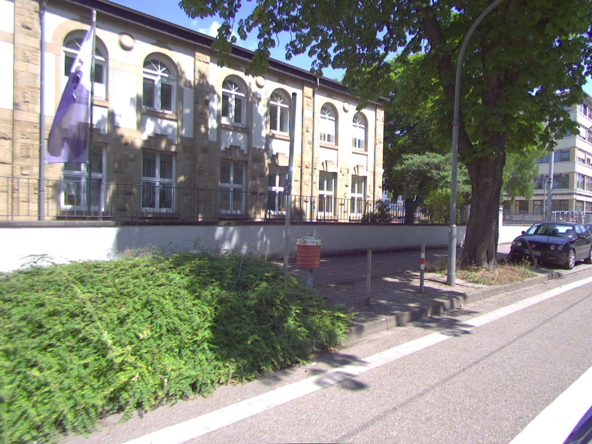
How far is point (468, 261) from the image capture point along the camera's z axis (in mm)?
9076

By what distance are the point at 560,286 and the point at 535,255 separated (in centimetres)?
285

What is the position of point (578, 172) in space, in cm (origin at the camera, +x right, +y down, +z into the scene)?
(4423, -744, 5538)

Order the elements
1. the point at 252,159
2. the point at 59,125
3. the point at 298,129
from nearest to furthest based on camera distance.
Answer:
the point at 298,129 < the point at 59,125 < the point at 252,159

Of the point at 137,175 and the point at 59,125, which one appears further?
the point at 137,175

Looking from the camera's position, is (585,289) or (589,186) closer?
(585,289)

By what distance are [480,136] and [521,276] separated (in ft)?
11.1

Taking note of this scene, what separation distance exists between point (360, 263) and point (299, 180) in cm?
901

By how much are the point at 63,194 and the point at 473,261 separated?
12668 millimetres

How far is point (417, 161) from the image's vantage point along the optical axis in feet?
81.8

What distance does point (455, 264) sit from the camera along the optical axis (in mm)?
8893

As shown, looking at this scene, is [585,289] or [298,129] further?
[585,289]

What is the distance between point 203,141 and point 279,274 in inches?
348

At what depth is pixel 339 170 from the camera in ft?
64.7

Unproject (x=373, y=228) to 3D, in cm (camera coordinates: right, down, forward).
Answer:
(265, 20, 1239)

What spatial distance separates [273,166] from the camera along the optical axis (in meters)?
17.9

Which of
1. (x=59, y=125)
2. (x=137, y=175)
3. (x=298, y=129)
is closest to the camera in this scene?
(x=298, y=129)

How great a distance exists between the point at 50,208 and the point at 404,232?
11.9 meters

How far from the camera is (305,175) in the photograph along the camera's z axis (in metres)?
18.2

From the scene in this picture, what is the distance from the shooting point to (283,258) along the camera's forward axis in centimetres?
533

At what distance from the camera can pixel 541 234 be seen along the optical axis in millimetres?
11777

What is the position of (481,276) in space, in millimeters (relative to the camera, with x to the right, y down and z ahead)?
(4169, 1181, 8074)

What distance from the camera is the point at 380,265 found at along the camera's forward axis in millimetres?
9516
